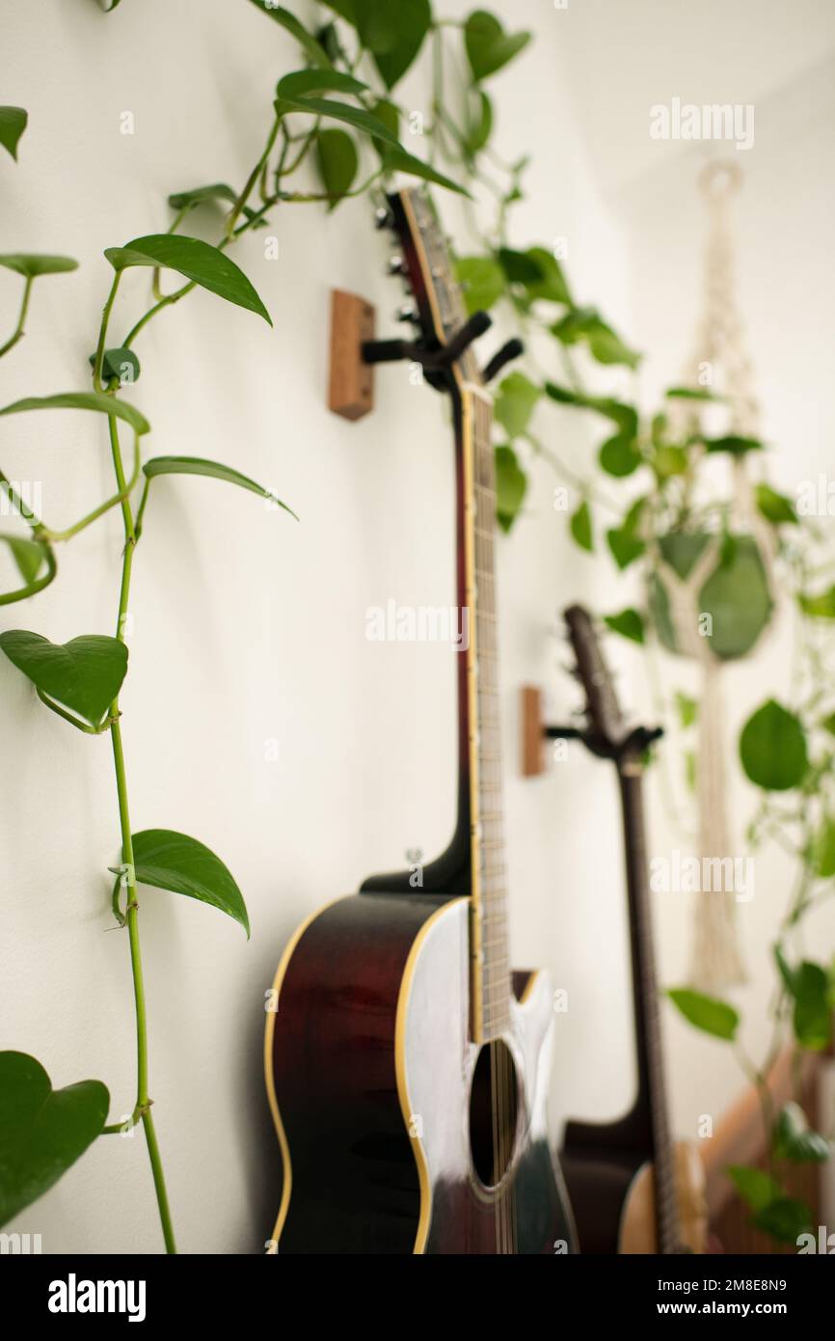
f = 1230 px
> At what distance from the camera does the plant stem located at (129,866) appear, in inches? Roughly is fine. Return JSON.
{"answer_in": 27}
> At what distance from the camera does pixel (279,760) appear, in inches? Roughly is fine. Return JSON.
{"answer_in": 35}
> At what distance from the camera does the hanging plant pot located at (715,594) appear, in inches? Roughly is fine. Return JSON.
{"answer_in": 56}
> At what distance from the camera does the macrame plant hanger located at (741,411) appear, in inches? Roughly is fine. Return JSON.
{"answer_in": 62}
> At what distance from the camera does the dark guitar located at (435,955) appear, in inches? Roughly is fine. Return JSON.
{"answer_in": 32}
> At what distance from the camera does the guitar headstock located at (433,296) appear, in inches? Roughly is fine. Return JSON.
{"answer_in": 36}
